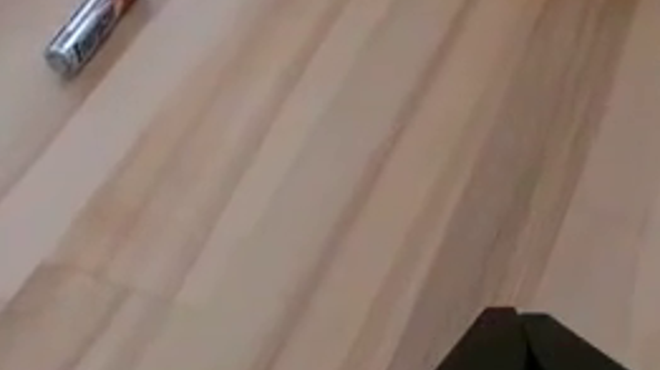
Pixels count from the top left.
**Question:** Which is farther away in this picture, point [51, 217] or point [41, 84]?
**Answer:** point [41, 84]

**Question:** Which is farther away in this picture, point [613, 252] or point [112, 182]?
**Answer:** point [112, 182]

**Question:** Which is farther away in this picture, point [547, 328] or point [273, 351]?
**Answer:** point [273, 351]

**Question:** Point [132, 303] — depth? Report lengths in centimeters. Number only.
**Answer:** 19.8

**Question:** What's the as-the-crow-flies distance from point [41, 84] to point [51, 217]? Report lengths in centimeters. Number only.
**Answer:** 5.3

